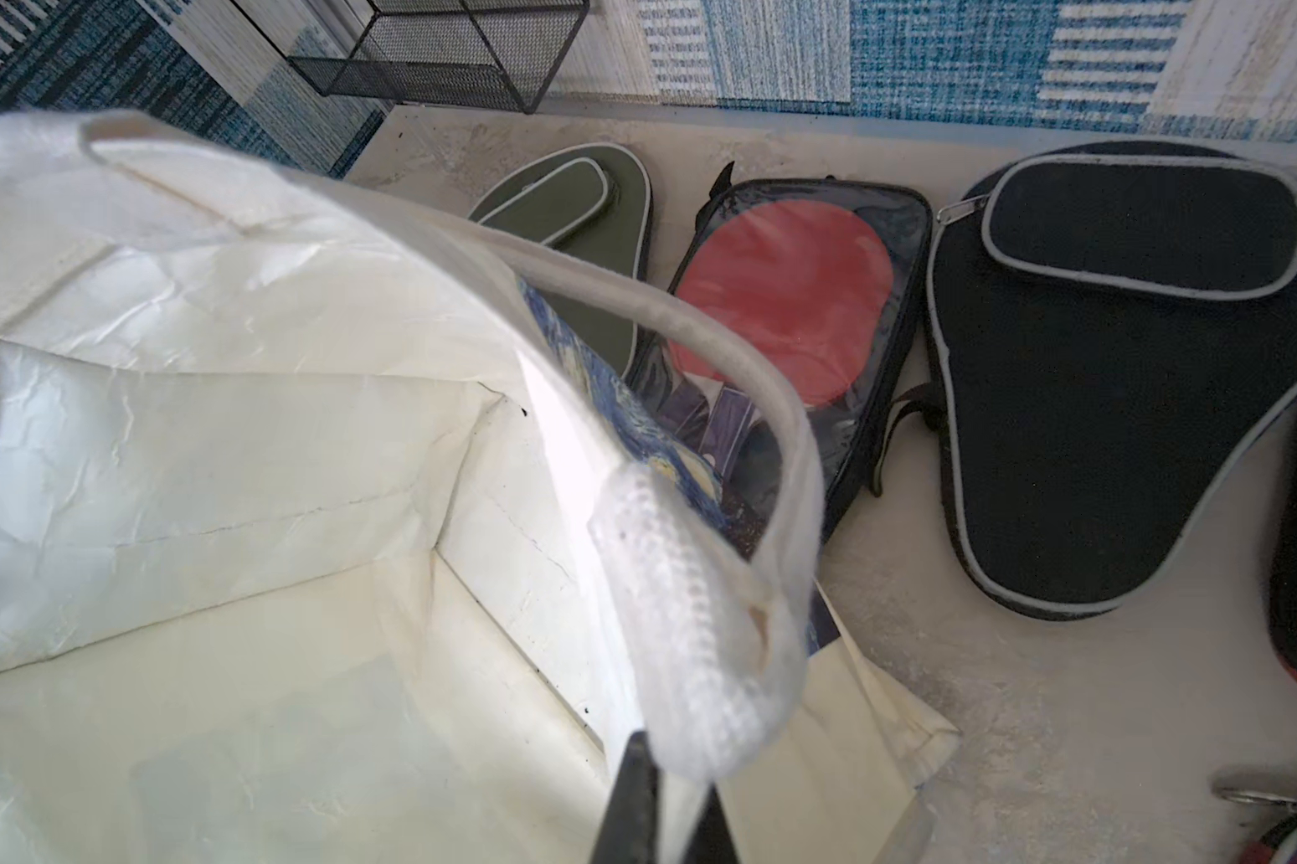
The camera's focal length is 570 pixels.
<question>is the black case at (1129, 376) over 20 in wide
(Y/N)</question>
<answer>N</answer>
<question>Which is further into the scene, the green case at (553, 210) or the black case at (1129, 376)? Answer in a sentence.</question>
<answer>The green case is farther.</answer>
